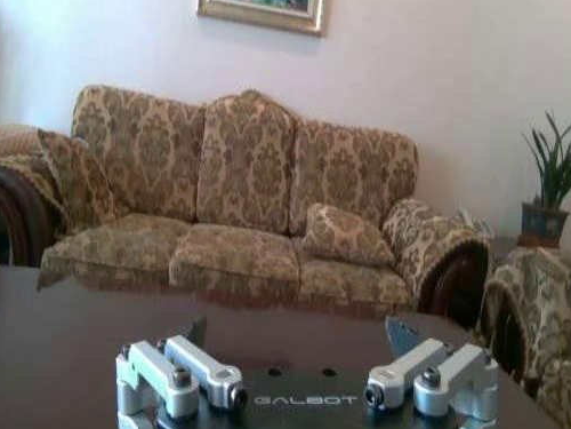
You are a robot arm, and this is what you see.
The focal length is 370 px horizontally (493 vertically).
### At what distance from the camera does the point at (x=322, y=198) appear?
Approx. 2.14 meters

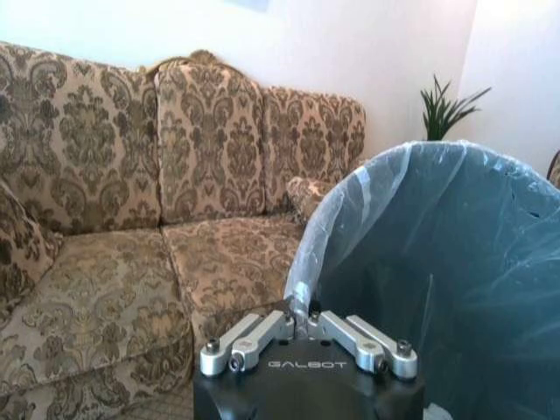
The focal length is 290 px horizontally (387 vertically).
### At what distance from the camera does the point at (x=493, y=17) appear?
Approx. 2.59 meters

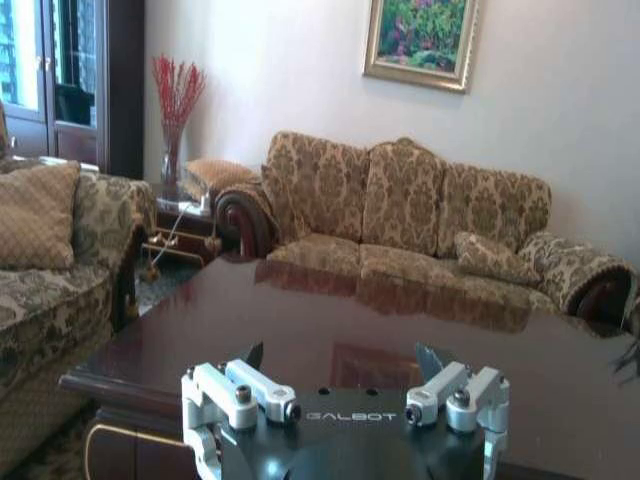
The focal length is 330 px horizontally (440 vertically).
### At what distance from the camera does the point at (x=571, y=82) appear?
Approx. 2.40 meters

